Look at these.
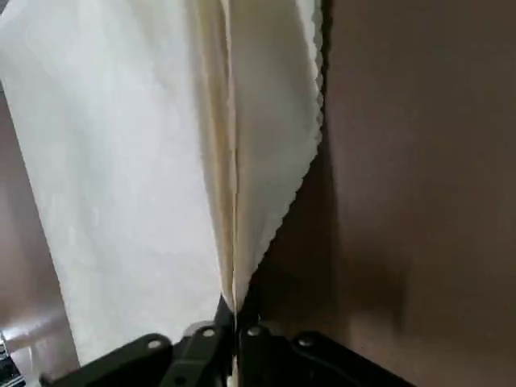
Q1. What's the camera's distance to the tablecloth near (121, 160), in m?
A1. Close to 0.209 meters.

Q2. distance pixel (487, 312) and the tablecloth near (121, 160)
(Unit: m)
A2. 0.207 meters

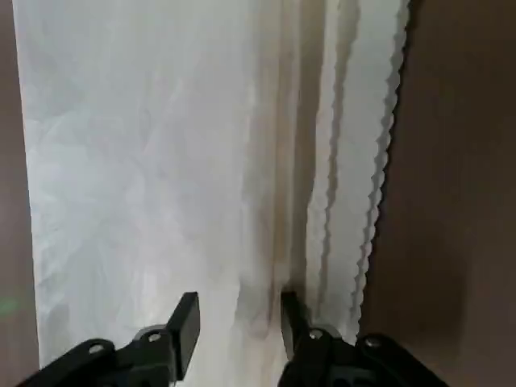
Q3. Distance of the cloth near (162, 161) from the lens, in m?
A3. It's about 0.203 meters away.

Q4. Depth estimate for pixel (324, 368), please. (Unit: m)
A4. Around 0.083 meters.

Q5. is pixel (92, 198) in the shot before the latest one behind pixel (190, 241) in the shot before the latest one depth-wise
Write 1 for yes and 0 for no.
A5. 1

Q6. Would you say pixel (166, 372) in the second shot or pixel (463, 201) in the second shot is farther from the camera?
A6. I think pixel (463, 201) in the second shot.

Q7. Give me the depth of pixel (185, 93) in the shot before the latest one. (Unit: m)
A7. About 0.149 meters.

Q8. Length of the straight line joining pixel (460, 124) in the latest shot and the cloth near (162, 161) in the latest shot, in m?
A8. That's roughly 0.164 meters.

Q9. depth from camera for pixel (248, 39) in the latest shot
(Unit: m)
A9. Pixel (248, 39) in the latest shot sits about 0.149 meters away.

